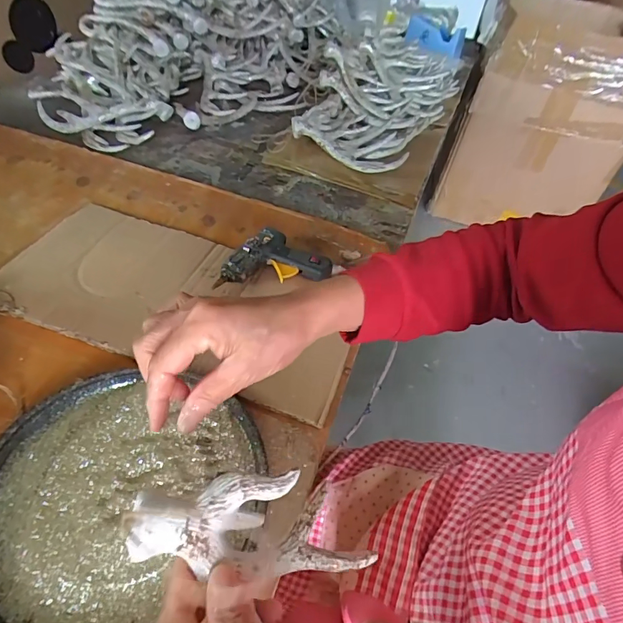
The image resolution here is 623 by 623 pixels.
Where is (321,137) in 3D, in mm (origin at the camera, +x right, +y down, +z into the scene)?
(21, -346, 824)

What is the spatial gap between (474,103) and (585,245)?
5.104ft

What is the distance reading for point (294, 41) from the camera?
3.670 feet

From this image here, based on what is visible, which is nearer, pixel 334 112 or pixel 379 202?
pixel 379 202

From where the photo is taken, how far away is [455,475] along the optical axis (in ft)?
1.391

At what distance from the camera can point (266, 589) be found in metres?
0.210

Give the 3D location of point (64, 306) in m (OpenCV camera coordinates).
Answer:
(-0.282, -0.006, 0.457)

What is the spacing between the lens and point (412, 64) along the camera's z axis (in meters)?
1.001

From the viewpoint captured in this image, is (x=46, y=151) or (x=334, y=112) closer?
(x=46, y=151)

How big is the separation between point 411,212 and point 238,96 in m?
0.515

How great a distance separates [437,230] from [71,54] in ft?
5.104

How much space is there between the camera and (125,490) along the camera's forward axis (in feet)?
1.091

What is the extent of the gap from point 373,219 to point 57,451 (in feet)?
1.812

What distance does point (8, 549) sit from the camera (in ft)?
0.974

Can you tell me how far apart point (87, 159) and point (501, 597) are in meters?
0.801

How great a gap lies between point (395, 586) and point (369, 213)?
1.782 feet

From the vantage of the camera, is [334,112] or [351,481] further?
[334,112]

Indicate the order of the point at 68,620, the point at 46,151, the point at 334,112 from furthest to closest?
the point at 334,112
the point at 46,151
the point at 68,620

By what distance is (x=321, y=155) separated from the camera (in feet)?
2.718

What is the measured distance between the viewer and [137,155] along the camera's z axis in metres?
0.759

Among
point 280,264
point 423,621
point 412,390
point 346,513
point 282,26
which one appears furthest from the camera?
point 412,390

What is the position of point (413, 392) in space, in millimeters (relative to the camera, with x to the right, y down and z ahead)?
(322, 258, 1275)

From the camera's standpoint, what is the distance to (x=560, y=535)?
22.0 centimetres
